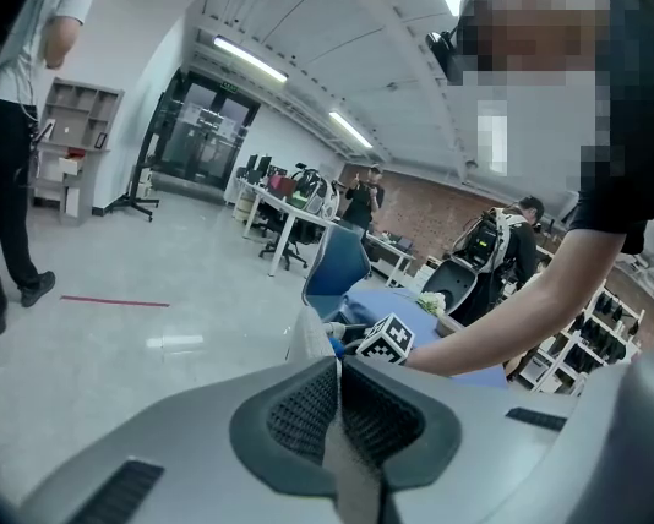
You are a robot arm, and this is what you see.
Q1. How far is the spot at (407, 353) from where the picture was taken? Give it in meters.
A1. approx. 0.28 meters

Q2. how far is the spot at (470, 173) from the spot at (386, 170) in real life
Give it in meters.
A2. approx. 2.18 meters

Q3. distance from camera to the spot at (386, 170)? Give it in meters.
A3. approx. 4.62 meters

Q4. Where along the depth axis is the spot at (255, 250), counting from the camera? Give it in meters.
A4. approx. 2.48 meters

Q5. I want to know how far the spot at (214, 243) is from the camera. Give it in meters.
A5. approx. 2.14 meters

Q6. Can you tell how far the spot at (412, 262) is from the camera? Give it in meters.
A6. approx. 3.88 meters

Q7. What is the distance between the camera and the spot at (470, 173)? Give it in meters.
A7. approx. 3.06 meters

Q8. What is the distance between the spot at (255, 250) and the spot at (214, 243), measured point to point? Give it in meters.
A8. approx. 0.54 meters

